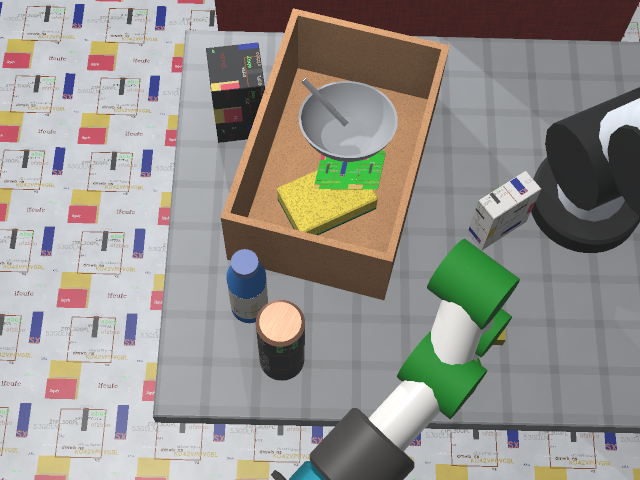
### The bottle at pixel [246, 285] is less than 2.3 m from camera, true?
Yep.

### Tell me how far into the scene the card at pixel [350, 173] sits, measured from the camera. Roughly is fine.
1.3 m.

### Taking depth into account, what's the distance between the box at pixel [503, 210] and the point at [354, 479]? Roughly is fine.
0.5 m.

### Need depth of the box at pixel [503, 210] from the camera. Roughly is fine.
1.2 m.

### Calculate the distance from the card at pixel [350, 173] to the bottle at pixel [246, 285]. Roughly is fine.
0.2 m.

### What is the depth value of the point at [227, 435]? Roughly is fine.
2.0 m.

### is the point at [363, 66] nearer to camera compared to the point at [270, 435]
Yep.

